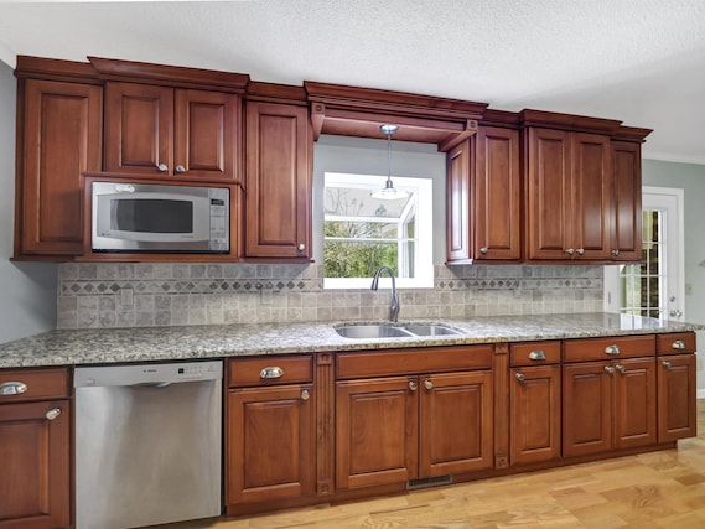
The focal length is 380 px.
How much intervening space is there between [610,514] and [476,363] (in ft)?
3.16

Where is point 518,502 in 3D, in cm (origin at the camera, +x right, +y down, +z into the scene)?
(89, 128, 203)

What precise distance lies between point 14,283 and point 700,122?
15.2 ft

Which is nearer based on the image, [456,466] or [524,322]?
[456,466]

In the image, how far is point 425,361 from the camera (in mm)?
2054

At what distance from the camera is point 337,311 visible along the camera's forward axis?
8.82 feet

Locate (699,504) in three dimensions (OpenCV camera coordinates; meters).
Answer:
(1.85, 1.28, 2.03)

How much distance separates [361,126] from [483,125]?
0.87 meters

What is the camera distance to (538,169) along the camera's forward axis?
2666 mm

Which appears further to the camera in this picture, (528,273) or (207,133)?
(528,273)

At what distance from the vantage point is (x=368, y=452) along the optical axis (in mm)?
1991

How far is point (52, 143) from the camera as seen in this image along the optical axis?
1.99m

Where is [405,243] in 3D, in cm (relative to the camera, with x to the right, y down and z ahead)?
(42, -17, 301)

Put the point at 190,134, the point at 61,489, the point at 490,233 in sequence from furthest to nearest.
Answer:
the point at 490,233
the point at 190,134
the point at 61,489

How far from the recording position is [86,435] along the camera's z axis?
1671mm

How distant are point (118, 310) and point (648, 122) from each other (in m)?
3.99

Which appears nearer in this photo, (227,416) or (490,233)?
(227,416)

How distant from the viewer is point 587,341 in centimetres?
233

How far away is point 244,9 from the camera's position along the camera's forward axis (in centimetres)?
162

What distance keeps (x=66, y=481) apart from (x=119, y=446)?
0.84 feet

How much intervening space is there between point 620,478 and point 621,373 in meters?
0.61

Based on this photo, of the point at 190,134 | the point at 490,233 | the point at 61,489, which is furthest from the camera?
the point at 490,233

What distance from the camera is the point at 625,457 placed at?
249 centimetres
